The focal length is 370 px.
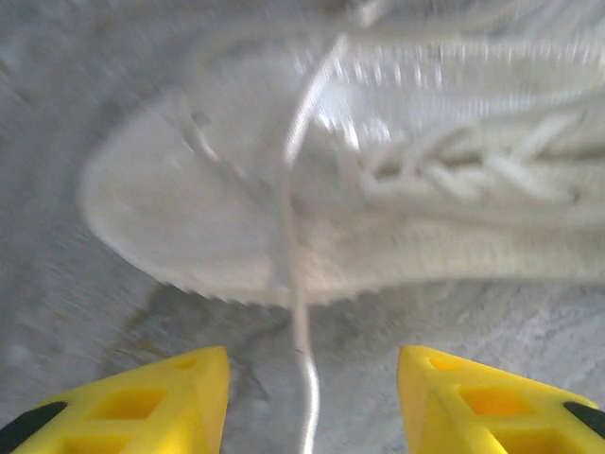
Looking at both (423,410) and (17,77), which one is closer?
(423,410)

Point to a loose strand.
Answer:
[302,331]

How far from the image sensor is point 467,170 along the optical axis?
3.42 inches

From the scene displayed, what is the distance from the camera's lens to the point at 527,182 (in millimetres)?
82

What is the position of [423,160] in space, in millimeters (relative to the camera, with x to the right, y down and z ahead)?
(29, -17, 93)

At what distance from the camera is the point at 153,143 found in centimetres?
12.7

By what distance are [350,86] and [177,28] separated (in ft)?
0.290

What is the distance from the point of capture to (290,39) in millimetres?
148

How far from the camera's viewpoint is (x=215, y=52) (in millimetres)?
153

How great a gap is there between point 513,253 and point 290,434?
0.113 meters

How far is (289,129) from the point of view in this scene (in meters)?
0.120

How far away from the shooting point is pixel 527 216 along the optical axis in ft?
0.294

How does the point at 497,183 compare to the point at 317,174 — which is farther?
the point at 317,174

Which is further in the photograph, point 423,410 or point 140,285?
point 140,285

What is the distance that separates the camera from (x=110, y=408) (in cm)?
6.8

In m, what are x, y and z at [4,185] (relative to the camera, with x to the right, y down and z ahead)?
(-0.138, -0.019, 0.167)

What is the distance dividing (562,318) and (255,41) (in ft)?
0.526

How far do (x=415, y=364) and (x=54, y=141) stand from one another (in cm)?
17.4
